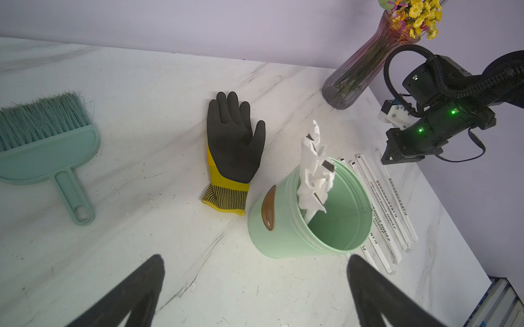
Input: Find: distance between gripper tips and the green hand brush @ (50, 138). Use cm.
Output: 34.3
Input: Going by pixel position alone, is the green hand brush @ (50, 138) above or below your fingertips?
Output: above
